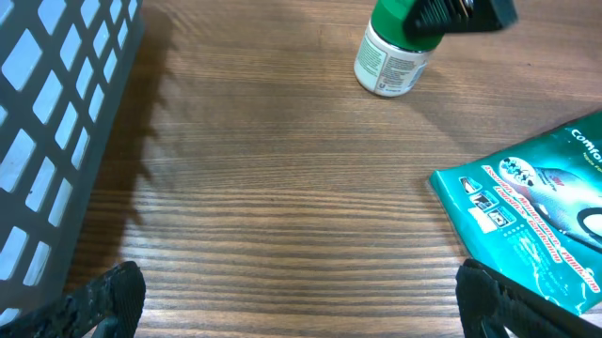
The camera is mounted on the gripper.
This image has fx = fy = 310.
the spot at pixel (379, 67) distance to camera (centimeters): 28
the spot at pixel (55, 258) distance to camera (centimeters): 18
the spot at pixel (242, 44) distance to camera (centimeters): 33
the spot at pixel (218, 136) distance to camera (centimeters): 26
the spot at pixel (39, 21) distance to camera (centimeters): 14
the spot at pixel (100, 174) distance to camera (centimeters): 23
